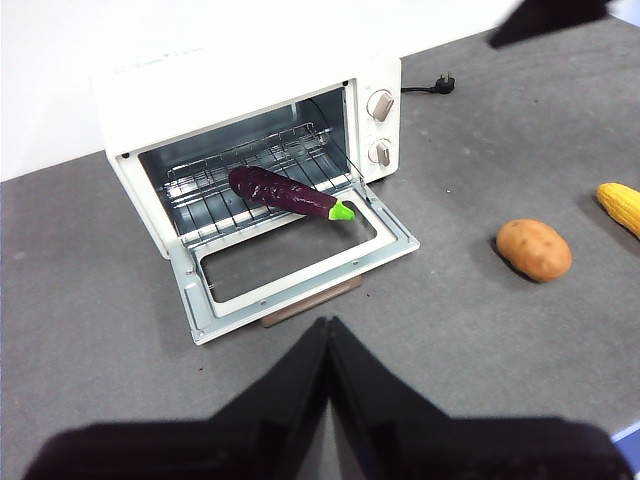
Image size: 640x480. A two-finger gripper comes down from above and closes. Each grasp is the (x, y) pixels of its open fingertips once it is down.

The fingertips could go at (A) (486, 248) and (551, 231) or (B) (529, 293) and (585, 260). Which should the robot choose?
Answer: A

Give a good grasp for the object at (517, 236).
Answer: [[521, 277], [574, 258]]

